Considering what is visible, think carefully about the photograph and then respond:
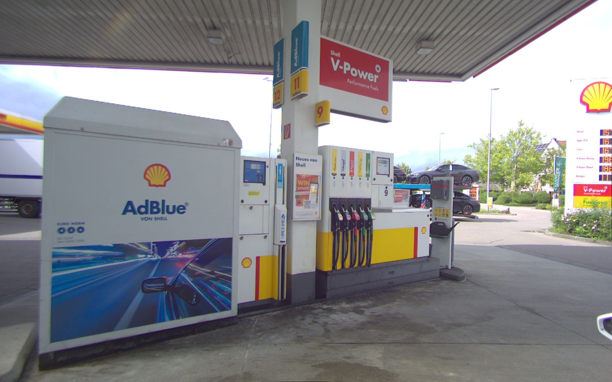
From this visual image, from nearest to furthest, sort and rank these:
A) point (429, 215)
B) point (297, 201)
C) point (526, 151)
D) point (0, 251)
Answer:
point (297, 201) < point (429, 215) < point (0, 251) < point (526, 151)

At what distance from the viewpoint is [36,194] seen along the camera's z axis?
2.53 m

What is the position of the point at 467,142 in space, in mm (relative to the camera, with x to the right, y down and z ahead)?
(36446, -11198, 72105)

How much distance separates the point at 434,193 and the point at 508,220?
18.1 meters

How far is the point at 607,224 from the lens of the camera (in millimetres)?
11674

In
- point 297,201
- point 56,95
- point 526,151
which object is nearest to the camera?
point 56,95

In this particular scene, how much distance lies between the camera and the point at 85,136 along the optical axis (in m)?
2.82

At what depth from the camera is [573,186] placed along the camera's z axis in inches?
585

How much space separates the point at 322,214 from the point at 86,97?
295 cm

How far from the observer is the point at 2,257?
692 cm

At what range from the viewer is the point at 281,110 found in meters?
4.42

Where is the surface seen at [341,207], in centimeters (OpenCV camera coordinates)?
(48, 19, 445)

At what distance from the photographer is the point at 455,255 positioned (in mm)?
8038

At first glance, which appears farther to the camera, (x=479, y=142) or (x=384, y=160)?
(x=479, y=142)

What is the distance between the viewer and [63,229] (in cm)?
274

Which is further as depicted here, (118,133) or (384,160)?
(384,160)

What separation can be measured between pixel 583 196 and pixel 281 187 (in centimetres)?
1708

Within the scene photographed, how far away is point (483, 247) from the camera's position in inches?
383

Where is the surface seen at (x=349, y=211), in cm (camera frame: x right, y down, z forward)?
(60, 25, 458)

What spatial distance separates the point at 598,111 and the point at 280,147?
57.4ft

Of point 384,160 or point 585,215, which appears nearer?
point 384,160

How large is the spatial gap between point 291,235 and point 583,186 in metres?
16.9

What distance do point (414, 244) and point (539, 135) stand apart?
66539mm
